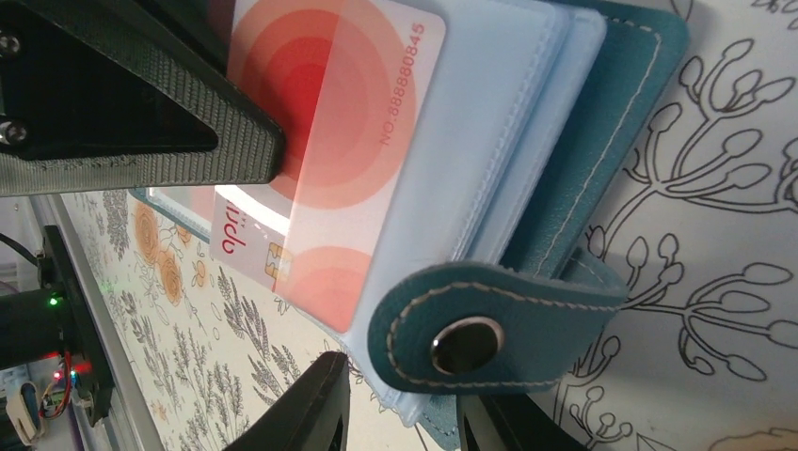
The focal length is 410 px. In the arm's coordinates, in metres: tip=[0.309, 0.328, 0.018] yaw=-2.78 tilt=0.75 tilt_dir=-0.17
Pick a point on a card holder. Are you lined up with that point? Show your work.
Card holder: at (564, 286)
Going straight down, the gripper lands at: (408, 372)
Offset right in the picture: about 0.038 m
Offset up in the picture: about 0.027 m
Picture right, in the arm's axes = (cos(yaw), sin(yaw)) = (cos(-2.78), sin(-2.78)) = (-0.935, -0.354)
Picture up, in the arm's axes = (-sin(yaw), cos(yaw)) = (0.354, -0.935)
Move = offset right * picture right + offset up * picture up = 0.038 * (-0.935, -0.354) + 0.027 * (0.354, -0.935) = (-0.026, -0.039) m
Goal = tip + move = (0.309, 0.328) + (-0.026, -0.039) = (0.283, 0.289) m
Length of the move = sqrt((-0.026)^2 + (-0.039)^2) = 0.047 m
Lined up (within 0.02 m)? 0.047 >= 0.02, so no
